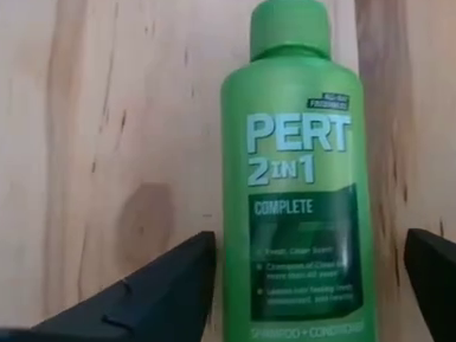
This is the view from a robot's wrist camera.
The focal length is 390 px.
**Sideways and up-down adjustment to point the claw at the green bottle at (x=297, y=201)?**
0.7 cm left / 2.4 cm up

